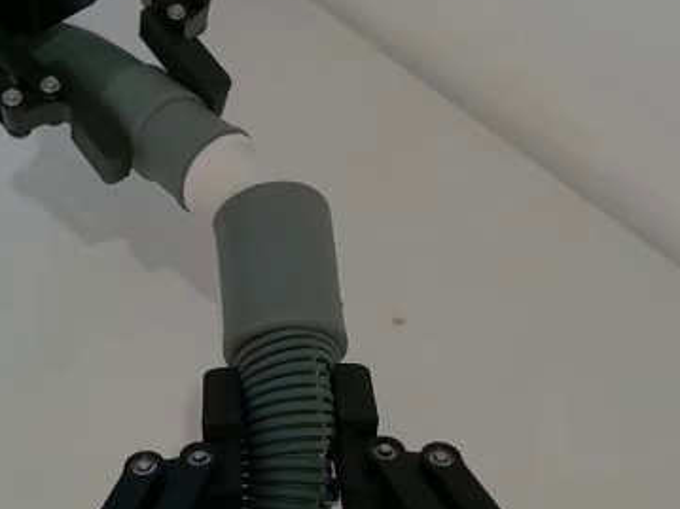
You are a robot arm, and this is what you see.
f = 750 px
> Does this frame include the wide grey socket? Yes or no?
yes
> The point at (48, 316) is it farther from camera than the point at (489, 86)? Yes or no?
no
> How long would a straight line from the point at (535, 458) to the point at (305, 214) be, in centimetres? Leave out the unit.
17
